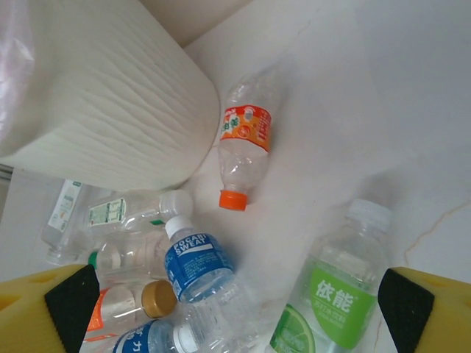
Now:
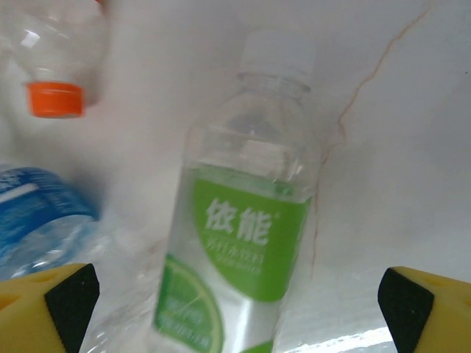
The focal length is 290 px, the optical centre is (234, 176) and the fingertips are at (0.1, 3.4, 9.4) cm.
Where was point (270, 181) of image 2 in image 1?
[356, 279]
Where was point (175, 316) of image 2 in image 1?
[286, 341]
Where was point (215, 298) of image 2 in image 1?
[313, 336]
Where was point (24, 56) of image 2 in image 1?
[225, 176]
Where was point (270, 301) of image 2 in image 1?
[345, 348]
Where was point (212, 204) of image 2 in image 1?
[321, 282]
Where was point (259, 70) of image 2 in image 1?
[358, 219]
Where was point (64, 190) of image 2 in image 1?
[223, 251]
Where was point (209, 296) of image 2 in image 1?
[310, 334]
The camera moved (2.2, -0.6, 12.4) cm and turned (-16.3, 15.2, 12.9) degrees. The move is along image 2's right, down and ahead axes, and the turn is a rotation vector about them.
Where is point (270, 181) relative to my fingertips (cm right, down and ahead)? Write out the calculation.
In image 1: (356, 279)
Lens distortion: small
Without the rotation = (356, 279) rotated by (16.3, -15.2, -12.9) degrees = (278, 171)
Disparity in y = 171 − 181 = -10 px
Pixels from centre = 171 − 176 = -5 px
Depth = (focal length × move down − pixels from centre × move ahead) / disparity = (290 × (-0.6) − (-5) × 12.4) / (-10) = (-174 − (-62)) / (-10) = -112 / (-10) = 11.2 cm
Right of the camera = (x − centre x) × depth / focal length = (270 − 234) × 11.2 / 290 = 1.4 cm
Down from the camera = (y − centre y) × depth / focal length = (181 − 176) × 11.2 / 290 = 0.2 cm
Offset = (right, down, depth) − fingertips = (1.4, 0.2, 11.2) − (0.1, 3.4, 9.4) = (1.3, -3.2, 1.8) cm
Would the fingertips close on that exact spot? no
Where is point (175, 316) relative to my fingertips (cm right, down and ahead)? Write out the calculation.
In image 1: (286, 341)
Lens distortion: small
Without the rotation = (286, 341) rotated by (16.3, -15.2, -12.9) degrees = (230, 237)
Disparity in y = 237 − 316 = -79 px
Pixels from centre = 237 − 176 = 61 px
Depth = (focal length × move down − pixels from centre × move ahead) / disparity = (290 × (-0.6) − 61 × 12.4) / (-79) = (-174 − 756.4) / (-79) = -930.4 / (-79) = 11.8 cm
Right of the camera = (x − centre x) × depth / focal length = (175 − 234) × 11.8 / 290 = -2.4 cm
Down from the camera = (y − centre y) × depth / focal length = (316 − 176) × 11.8 / 290 = 5.7 cm
Offset = (right, down, depth) − fingertips = (-2.4, 5.7, 11.8) − (0.1, 3.4, 9.4) = (-2.5, 2.3, 2.4) cm
Would the fingertips close on that exact spot? no
